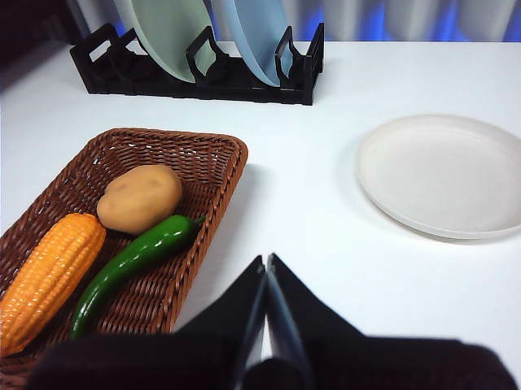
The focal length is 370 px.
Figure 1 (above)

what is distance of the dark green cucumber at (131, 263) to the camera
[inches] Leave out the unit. 13.1
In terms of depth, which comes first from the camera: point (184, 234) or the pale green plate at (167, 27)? point (184, 234)
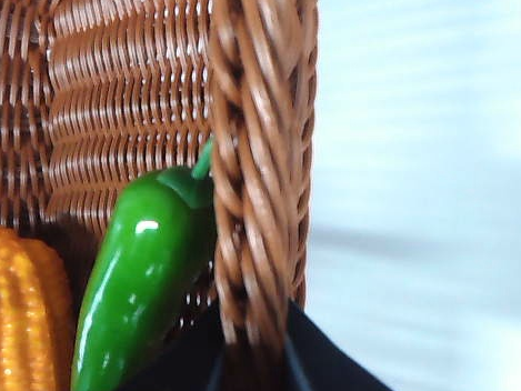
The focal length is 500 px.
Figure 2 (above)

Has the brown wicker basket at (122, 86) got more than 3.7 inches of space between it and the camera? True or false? True.
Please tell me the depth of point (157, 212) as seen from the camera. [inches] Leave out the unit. 5.4
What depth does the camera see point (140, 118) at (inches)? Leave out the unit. 7.8
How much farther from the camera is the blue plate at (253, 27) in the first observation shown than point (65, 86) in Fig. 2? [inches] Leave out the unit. 13.1
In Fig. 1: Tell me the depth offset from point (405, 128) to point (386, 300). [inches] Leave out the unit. -5.7
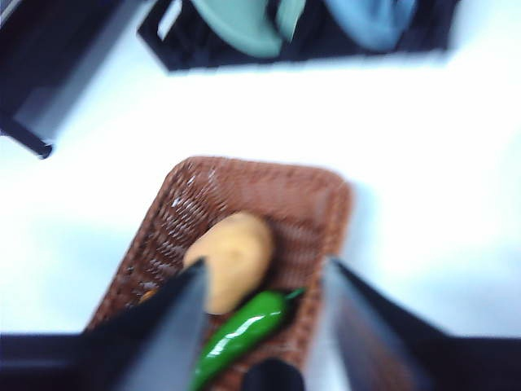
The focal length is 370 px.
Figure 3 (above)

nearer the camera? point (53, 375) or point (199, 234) point (53, 375)
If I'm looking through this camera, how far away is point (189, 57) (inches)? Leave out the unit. 22.4
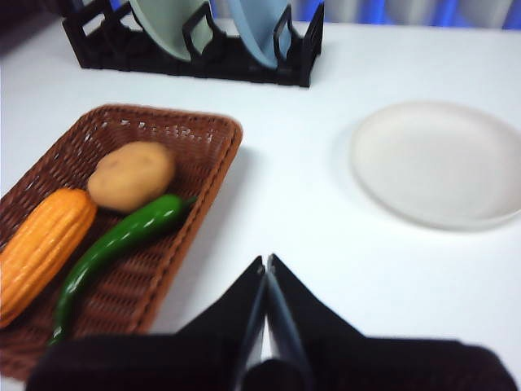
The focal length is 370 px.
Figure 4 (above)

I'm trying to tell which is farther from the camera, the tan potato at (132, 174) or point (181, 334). tan potato at (132, 174)
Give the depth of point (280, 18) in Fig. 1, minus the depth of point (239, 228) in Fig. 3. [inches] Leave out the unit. 12.1
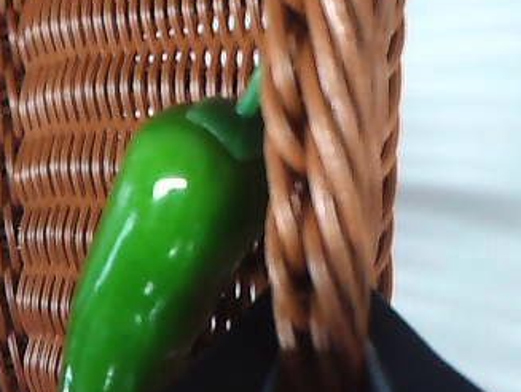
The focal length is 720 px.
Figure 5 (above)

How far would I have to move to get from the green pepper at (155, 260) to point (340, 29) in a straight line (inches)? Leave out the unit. 2.7
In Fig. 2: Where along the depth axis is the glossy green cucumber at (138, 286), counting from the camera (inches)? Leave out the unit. 5.4
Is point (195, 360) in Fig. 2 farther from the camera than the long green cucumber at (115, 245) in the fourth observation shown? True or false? False.
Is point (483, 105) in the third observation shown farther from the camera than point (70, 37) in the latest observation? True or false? True.
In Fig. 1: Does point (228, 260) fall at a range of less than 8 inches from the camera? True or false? False.
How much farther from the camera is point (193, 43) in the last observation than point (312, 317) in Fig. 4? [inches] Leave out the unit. 4.2
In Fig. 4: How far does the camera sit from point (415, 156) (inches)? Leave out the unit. 17.4
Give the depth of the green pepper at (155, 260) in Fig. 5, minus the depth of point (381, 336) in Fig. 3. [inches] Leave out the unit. 2.9
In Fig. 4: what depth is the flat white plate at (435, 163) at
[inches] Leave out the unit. 17.0
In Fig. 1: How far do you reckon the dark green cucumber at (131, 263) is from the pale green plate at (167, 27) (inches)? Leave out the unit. 16.5
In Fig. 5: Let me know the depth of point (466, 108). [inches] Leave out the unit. 10.3
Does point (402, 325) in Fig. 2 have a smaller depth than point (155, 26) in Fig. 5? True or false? False.
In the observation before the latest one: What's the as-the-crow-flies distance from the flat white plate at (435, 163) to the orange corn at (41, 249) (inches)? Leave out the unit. 16.3
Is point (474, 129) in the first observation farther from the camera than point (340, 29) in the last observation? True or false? True.
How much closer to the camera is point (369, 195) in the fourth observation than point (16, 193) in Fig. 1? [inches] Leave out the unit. 3.0
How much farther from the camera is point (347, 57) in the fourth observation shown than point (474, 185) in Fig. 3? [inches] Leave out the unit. 11.8
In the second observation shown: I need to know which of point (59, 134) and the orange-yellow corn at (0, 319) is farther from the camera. point (59, 134)
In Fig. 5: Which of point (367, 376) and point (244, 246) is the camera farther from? point (244, 246)
